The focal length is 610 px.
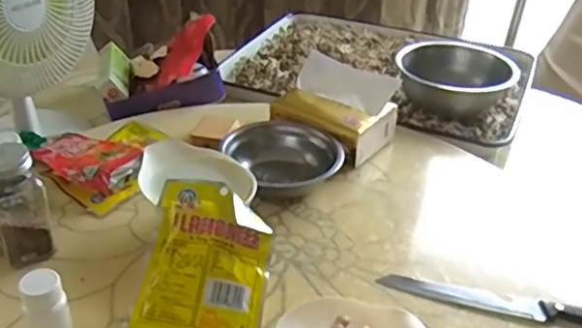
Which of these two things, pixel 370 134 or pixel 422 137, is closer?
pixel 370 134

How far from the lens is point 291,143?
720 millimetres

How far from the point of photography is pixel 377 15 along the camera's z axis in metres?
1.539

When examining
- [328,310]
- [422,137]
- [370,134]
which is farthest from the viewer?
[422,137]

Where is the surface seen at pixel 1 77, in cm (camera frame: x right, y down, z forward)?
(-33.2, -9.8, 67.1)

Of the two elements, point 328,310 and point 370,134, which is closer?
point 328,310

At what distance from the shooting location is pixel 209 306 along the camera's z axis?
521mm

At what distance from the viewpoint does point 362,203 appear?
0.685 meters

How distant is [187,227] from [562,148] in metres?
0.665

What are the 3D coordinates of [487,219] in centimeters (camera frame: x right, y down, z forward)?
(22.4, 6.5, 73.1)

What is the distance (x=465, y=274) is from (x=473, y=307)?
0.133ft

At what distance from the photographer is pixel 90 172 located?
66.0 centimetres

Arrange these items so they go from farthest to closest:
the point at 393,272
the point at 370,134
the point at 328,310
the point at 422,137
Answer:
the point at 422,137 → the point at 370,134 → the point at 393,272 → the point at 328,310

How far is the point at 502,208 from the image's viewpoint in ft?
2.493

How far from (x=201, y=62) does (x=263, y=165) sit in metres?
0.216

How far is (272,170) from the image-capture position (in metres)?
0.724

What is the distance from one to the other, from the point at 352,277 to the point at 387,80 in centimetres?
29.1

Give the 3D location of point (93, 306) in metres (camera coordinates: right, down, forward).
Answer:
(-0.180, 0.129, 0.535)

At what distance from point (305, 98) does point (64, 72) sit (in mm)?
299

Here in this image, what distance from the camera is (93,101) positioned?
3.015 feet

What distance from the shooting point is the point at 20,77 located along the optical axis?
0.681 m

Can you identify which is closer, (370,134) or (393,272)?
(393,272)

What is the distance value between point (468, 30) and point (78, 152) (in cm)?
122.1
